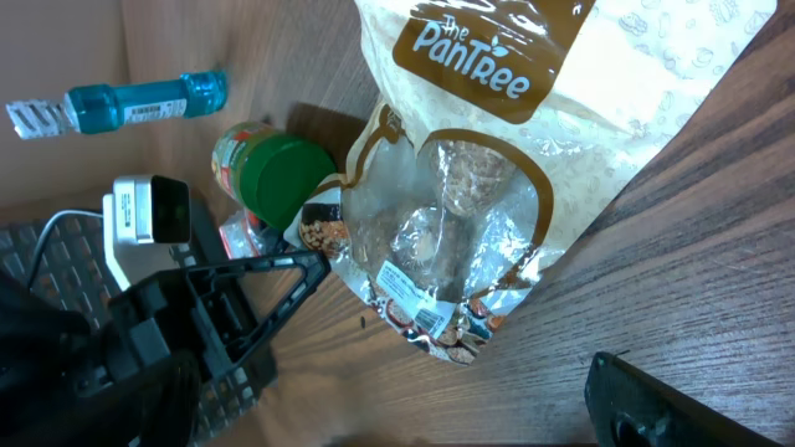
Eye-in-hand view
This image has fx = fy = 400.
If the camera were rotated 180 degrees about its viewing axis, would the white barcode scanner appear to the left of the gripper?
Answer:
no
Rejecting the object shown higher in the frame, which of the white barcode scanner or the bottle near (101, 107) would be chosen?
Answer:
the white barcode scanner
For 'the gripper does not have the bottle near (101, 107) on its ___ side' to be inaccurate in the camera view, which word goes in the blank, right or left?
Answer:
left
Would the white barcode scanner be right of centre in a horizontally flipped copy of this image?
Answer:
yes
Relative to the bottle near (101, 107), is steering to the left a move away from or toward it?
Answer:
toward
